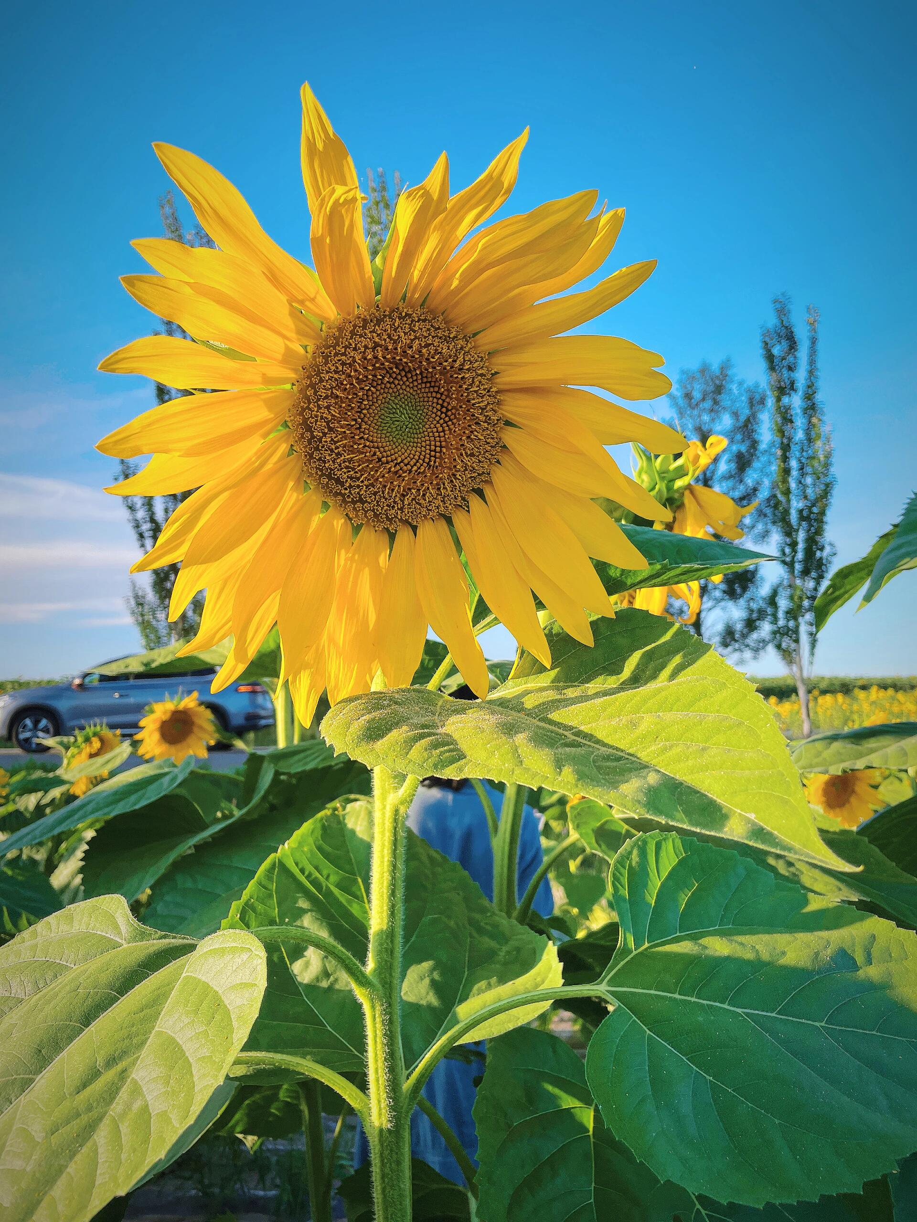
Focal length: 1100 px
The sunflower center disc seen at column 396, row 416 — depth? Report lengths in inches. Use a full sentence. The sunflower center disc seen at column 396, row 416 appears at a camera distance of 22.1 inches.
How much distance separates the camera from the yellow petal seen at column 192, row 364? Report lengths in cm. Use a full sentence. The depth of the yellow petal seen at column 192, row 364 is 45.8 centimetres.
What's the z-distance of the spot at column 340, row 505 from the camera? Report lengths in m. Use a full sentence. The spot at column 340, row 505 is at a depth of 0.527 metres.
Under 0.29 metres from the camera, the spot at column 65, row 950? Nope
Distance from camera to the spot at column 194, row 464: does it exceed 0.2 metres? Yep
